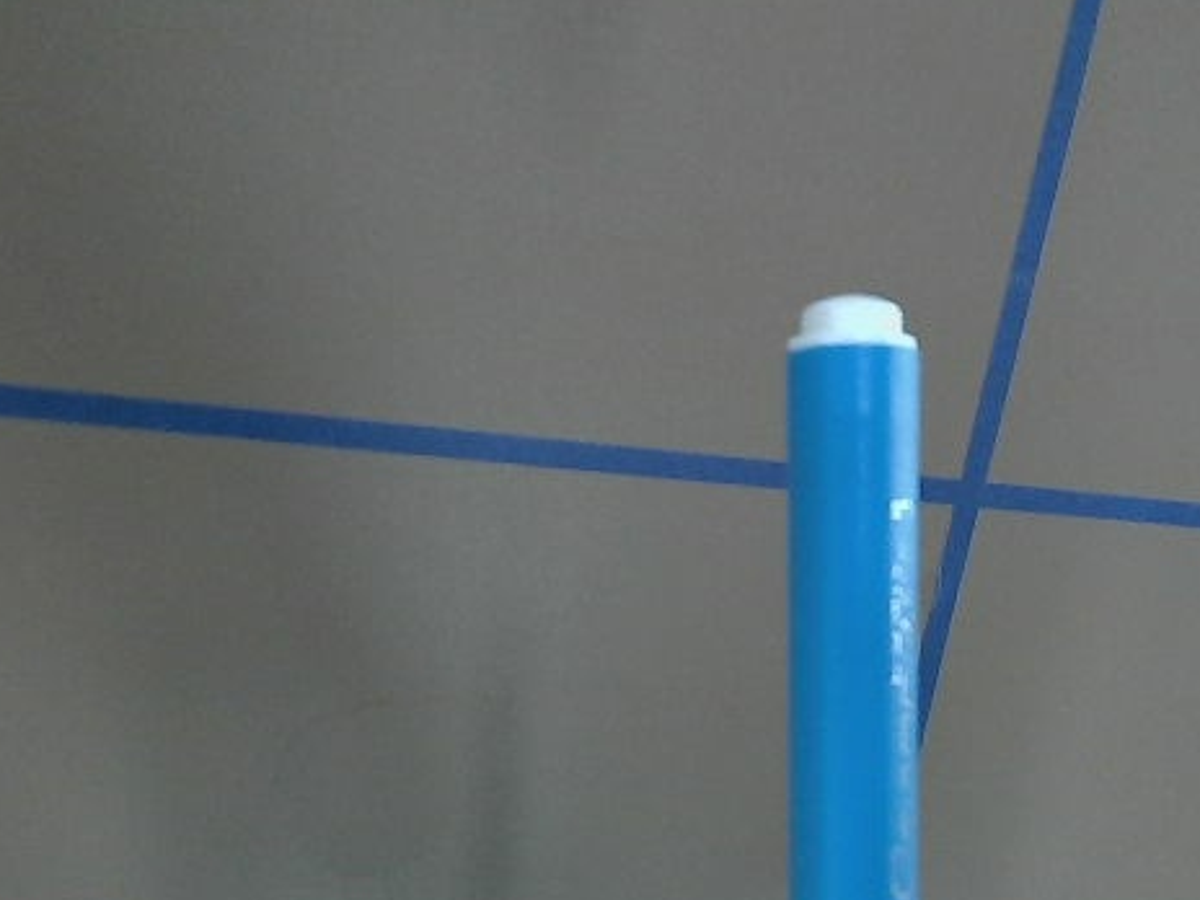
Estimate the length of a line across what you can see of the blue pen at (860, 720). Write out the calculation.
Actual span ≈ 1.4 cm
Edge pixels: (792, 720), (914, 720)
Span in the image = 914 − 792 = 122 px
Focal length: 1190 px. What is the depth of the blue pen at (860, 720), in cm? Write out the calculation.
Distance from the camera = focal length × actual span / span in the image = 1190 × 1.4 / 122 = 13.7 cm
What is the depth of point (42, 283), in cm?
34.1
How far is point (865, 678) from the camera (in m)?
0.138
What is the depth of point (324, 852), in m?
0.420
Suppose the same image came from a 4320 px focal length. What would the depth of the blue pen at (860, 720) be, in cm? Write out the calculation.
Distance from the camera = focal length × actual span / span in the image = 4320 × 1.4 / 122 = 49.6 cm
